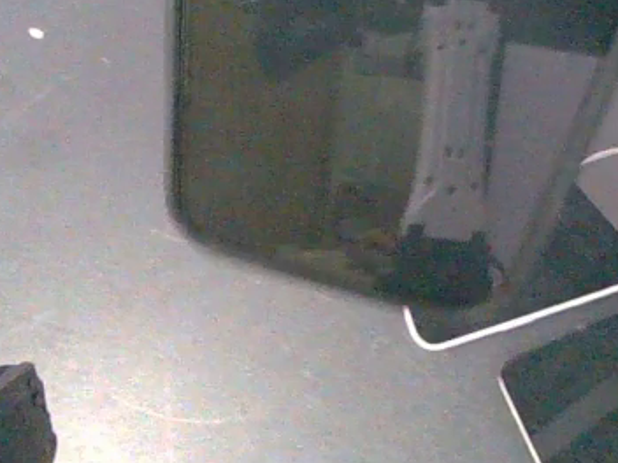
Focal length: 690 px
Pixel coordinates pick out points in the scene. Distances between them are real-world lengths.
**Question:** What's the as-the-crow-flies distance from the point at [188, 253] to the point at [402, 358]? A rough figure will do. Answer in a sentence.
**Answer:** The Euclidean distance from the point at [188, 253] to the point at [402, 358] measures 13 centimetres.

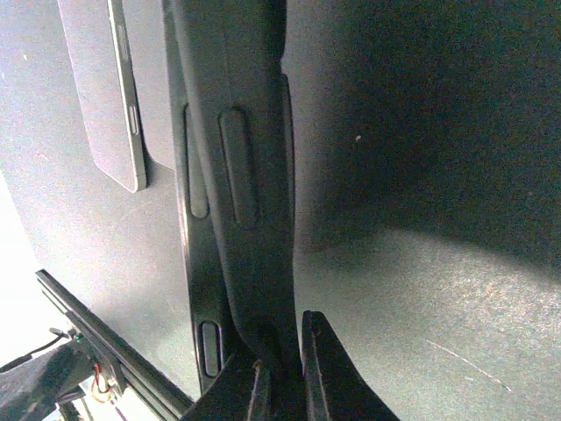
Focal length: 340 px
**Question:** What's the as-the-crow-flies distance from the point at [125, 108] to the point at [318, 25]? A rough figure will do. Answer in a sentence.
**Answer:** The Euclidean distance from the point at [125, 108] to the point at [318, 25] measures 13 centimetres.

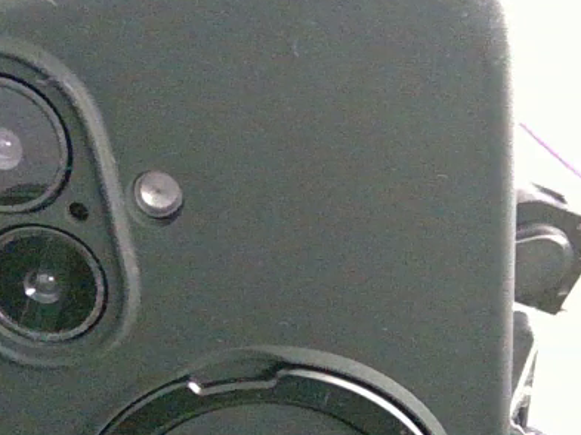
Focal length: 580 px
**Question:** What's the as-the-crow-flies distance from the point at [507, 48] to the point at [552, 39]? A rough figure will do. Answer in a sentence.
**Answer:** The Euclidean distance from the point at [507, 48] to the point at [552, 39] measures 66 centimetres.

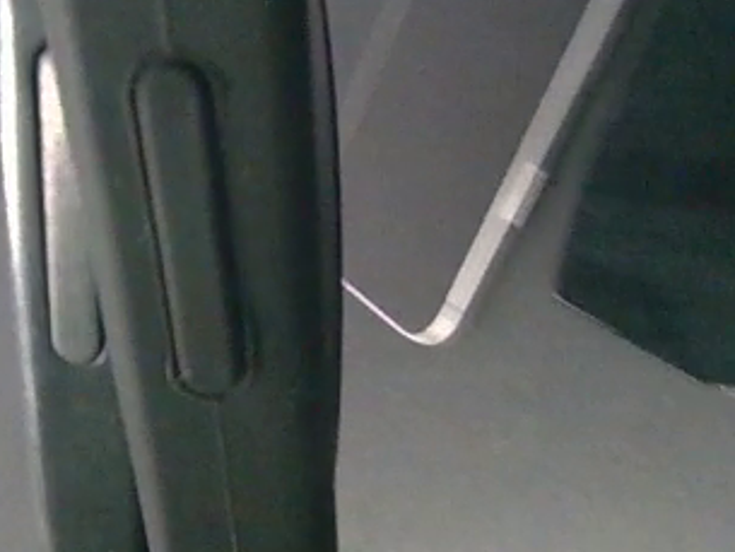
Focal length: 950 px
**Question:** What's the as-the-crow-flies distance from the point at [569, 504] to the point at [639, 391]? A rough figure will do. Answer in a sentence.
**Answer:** The Euclidean distance from the point at [569, 504] to the point at [639, 391] measures 3 centimetres.

